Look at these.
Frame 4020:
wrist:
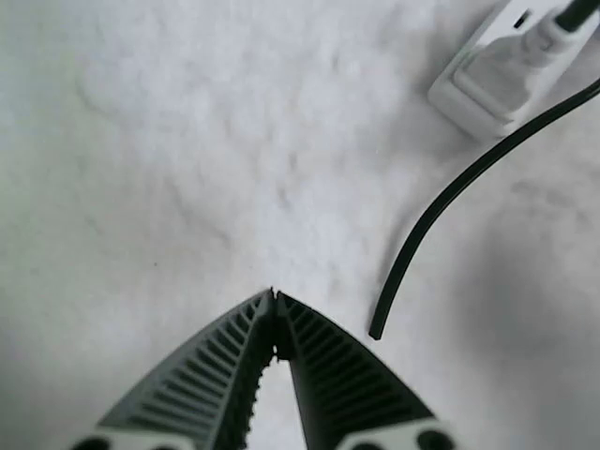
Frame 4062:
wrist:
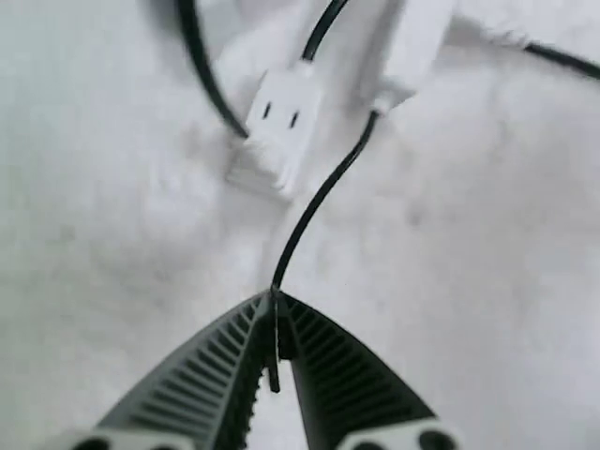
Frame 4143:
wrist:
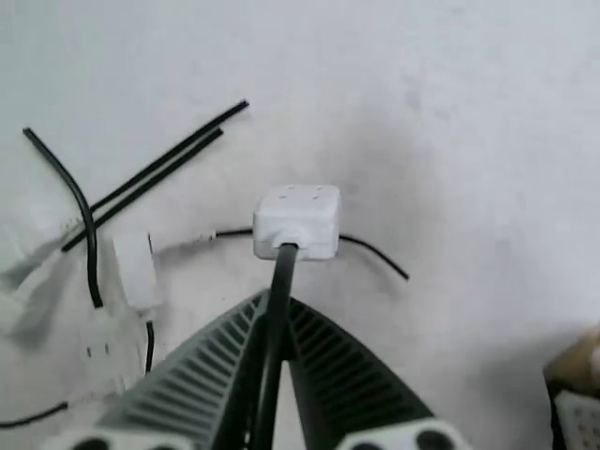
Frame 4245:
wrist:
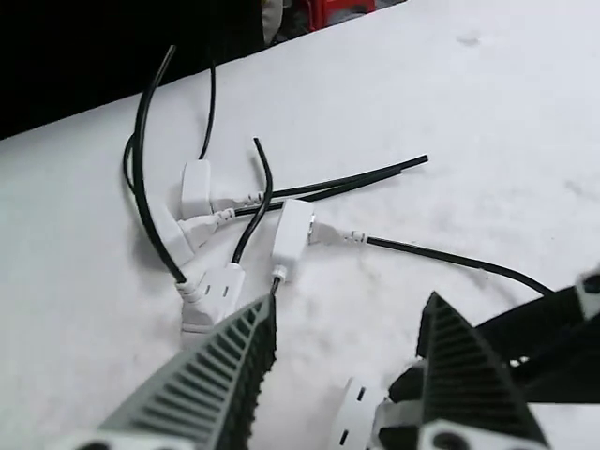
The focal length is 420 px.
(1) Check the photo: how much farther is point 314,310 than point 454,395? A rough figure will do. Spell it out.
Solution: eighteen centimetres
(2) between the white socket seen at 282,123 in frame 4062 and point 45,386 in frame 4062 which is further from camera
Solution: point 45,386 in frame 4062
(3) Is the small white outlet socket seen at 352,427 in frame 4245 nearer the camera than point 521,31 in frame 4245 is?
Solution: yes
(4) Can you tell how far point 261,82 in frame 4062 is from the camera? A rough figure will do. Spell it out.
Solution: eighteen centimetres
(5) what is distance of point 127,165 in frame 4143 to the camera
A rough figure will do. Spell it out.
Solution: twenty-eight centimetres
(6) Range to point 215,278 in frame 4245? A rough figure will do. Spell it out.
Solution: twenty-six centimetres
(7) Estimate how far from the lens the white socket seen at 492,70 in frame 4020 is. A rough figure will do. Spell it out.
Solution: twelve centimetres
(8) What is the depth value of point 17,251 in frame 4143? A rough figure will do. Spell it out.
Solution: twenty-six centimetres
